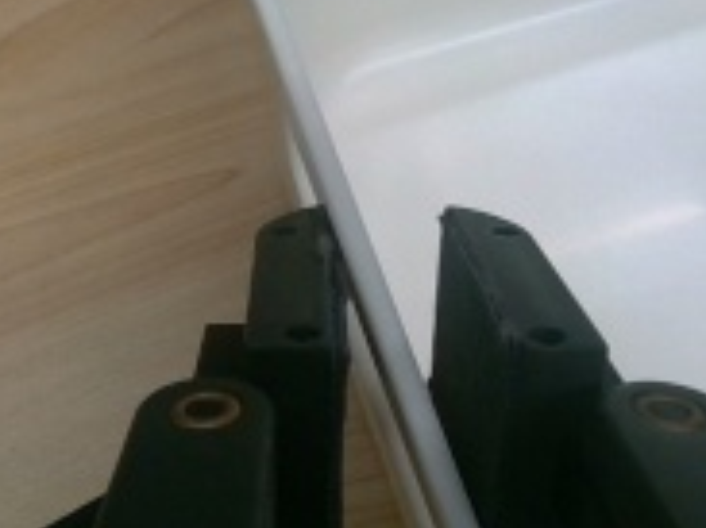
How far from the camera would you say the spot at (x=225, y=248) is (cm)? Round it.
19 cm.
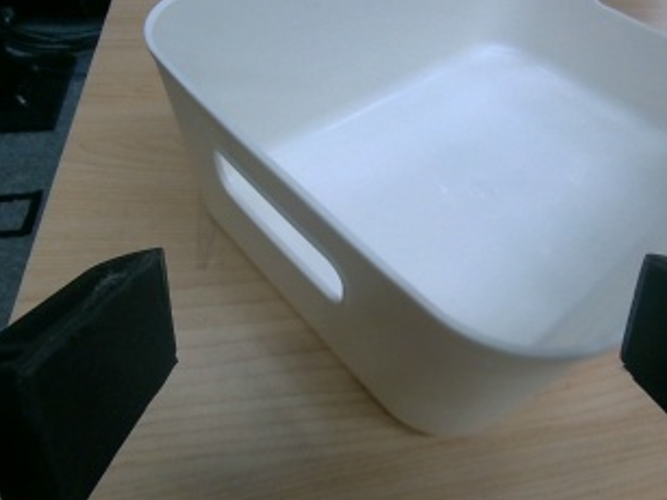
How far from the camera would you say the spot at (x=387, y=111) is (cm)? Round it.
30 cm.
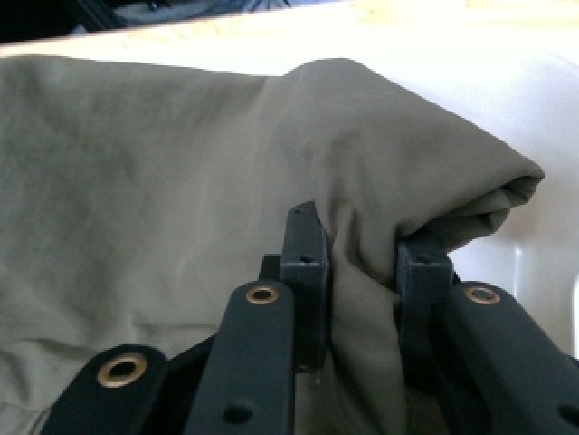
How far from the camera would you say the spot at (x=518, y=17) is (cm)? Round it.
24 cm.
